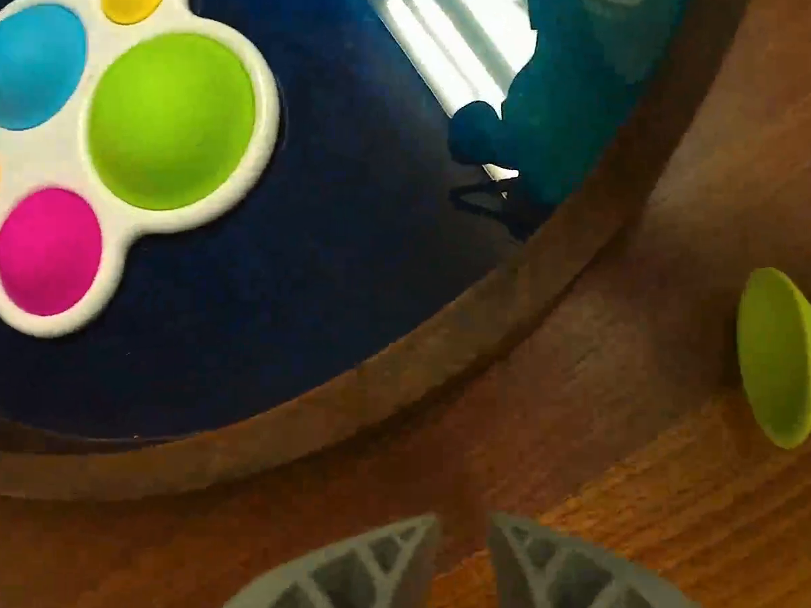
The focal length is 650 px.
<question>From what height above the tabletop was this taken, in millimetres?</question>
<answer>213 millimetres</answer>
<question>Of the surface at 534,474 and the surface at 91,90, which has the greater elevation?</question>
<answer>The surface at 91,90</answer>
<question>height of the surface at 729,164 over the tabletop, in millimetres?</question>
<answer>0 millimetres</answer>
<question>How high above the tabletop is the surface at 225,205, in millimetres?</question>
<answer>19 millimetres</answer>
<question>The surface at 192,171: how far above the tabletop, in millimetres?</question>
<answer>25 millimetres</answer>
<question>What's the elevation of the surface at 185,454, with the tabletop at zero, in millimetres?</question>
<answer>48 millimetres</answer>
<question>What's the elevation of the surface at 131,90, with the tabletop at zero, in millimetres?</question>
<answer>30 millimetres</answer>
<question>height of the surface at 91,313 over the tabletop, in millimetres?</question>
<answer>18 millimetres</answer>
